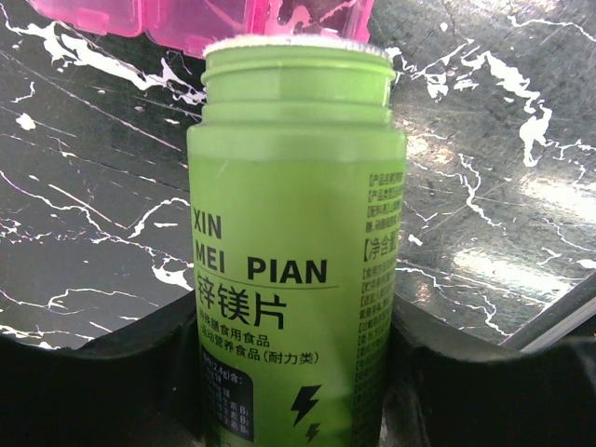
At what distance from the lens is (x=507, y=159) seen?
13.8cm

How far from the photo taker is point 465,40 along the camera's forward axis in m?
0.112

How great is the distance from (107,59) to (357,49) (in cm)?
9.7

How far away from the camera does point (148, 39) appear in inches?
4.57

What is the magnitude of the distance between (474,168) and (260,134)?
0.109m

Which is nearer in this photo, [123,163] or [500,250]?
[123,163]

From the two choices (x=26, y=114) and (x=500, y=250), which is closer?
(x=26, y=114)

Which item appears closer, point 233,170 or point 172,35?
point 233,170

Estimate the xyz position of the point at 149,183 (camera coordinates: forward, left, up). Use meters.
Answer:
(0.152, 0.063, 0.018)

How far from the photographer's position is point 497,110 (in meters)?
0.126

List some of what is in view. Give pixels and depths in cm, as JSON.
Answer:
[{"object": "lime-green bottle", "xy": [295, 233], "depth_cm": 6.5}, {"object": "magenta-purple pill box", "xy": [177, 19], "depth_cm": 9.2}]

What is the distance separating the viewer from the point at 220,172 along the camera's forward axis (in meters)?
0.067

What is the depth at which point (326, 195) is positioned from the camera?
2.53 inches

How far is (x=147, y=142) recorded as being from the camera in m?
0.139

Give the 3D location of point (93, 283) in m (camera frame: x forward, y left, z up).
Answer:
(0.195, 0.111, -0.031)

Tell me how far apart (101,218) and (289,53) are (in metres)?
0.139

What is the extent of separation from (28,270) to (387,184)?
20.3 centimetres

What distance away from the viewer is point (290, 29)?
0.360 ft
